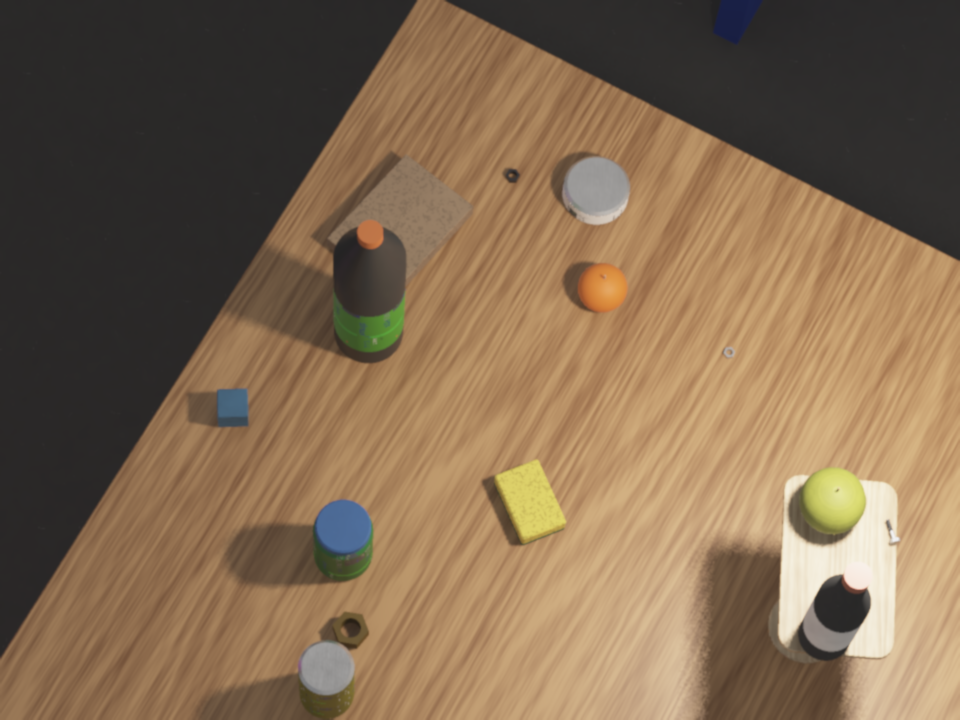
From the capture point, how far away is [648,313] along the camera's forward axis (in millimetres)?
3632

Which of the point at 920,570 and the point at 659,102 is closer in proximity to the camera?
the point at 920,570

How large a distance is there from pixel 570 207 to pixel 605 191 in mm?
49

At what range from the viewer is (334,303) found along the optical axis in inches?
137.38

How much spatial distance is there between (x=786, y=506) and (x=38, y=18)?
2029 millimetres

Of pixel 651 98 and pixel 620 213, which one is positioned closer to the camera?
pixel 620 213

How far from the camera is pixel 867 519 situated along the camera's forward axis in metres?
3.271

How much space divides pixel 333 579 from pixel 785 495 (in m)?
0.579

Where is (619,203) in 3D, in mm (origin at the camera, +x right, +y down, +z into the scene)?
(179, -201, 3648)

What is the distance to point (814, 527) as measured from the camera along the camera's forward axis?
323.2 cm

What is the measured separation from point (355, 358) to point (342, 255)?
0.811 feet

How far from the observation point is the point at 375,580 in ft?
11.442

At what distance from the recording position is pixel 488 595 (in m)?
3.487

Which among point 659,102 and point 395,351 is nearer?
point 395,351

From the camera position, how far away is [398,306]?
3.462m

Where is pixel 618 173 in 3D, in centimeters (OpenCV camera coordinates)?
(17.8, -24.0, 366.3)

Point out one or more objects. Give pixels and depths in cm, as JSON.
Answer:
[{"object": "jar", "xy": [343, 540], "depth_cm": 338.5}, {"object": "bottle", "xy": [369, 292], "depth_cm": 337.4}]

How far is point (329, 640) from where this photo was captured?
3.335 meters
